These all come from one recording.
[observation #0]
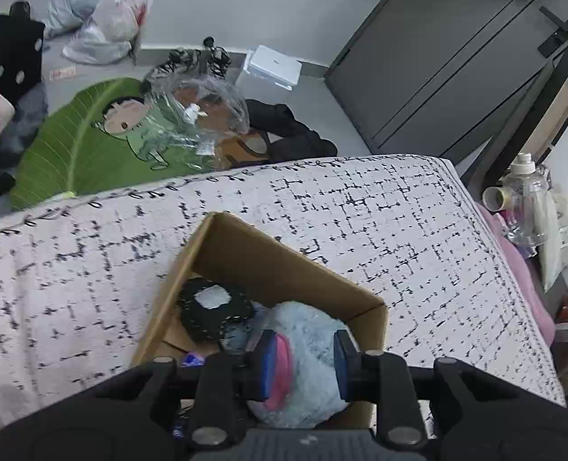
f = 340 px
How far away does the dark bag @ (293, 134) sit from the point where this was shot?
114.4 centimeters.

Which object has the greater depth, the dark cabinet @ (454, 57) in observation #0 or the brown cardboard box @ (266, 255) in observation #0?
The dark cabinet.

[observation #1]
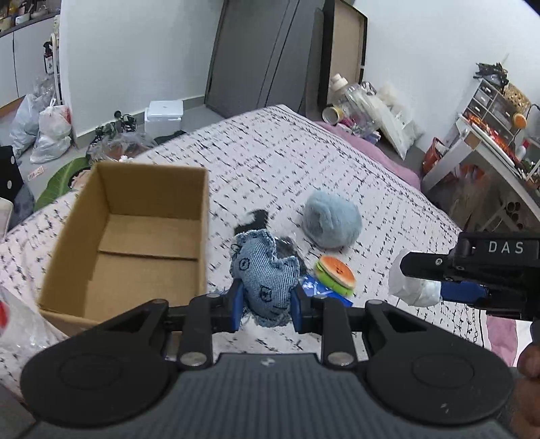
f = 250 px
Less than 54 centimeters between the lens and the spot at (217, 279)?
Yes.

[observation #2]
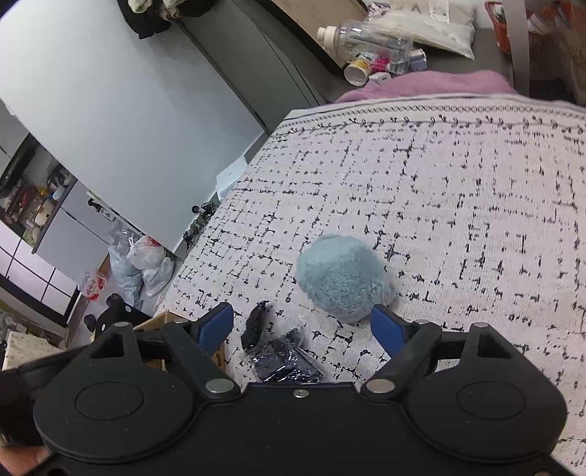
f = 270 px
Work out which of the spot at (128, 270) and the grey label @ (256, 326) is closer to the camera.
The grey label @ (256, 326).

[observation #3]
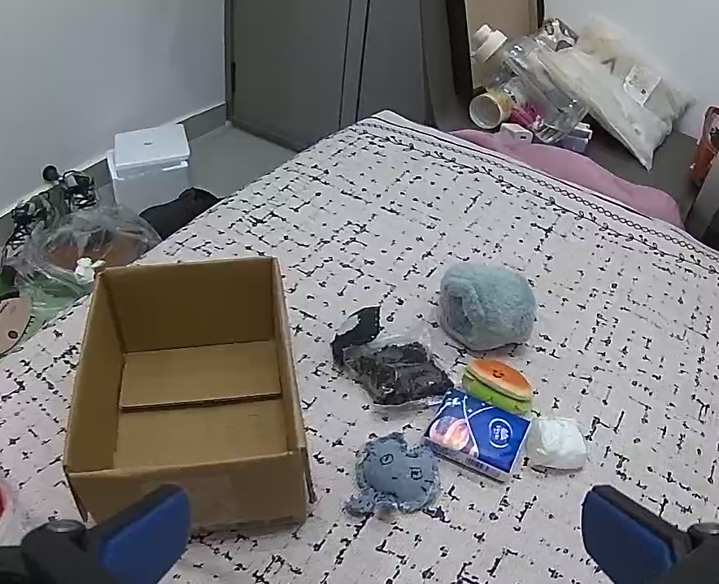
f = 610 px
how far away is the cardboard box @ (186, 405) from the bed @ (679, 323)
50.5 centimeters.

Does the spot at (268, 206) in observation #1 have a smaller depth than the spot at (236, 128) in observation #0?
Yes.

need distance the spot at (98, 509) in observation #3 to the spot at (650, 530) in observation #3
35.1 centimeters.

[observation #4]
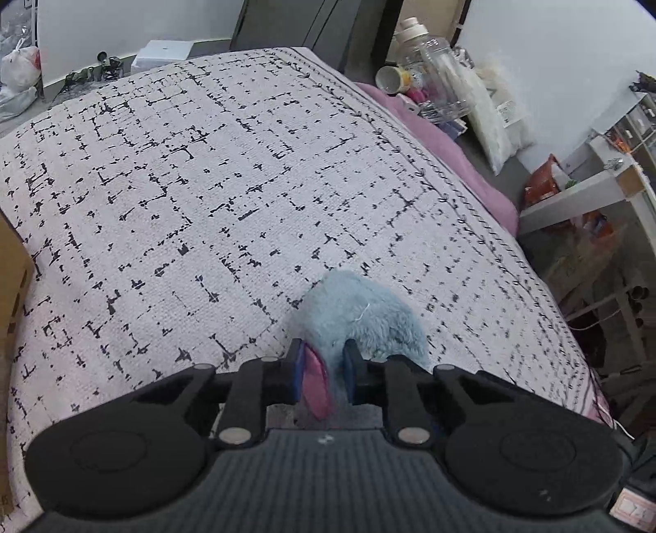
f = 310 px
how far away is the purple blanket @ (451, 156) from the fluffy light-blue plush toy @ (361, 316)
40.6 centimeters.

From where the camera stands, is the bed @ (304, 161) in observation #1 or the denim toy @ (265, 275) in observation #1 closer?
The denim toy.

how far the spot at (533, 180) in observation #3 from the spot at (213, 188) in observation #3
105.3 centimeters.

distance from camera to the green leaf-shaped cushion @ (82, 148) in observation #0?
79.2 centimeters.

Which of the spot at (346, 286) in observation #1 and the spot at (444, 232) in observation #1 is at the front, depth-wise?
The spot at (346, 286) in observation #1.

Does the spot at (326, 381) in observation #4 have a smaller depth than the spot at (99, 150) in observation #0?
Yes.

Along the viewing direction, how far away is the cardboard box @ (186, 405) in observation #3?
48.5 centimeters.

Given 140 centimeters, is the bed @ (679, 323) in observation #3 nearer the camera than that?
Yes.

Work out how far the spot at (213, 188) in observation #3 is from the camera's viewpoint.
161.3 centimeters.

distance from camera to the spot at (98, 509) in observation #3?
34.9 centimeters.

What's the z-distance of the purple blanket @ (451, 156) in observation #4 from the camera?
44.6 centimeters.

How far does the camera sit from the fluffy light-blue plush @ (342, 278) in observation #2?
21.6 centimeters.

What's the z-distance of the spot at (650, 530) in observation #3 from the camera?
9.8 centimeters.

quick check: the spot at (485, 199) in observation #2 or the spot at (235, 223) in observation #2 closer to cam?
The spot at (485, 199) in observation #2.

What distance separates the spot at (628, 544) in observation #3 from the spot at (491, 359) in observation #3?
44.8 centimeters.

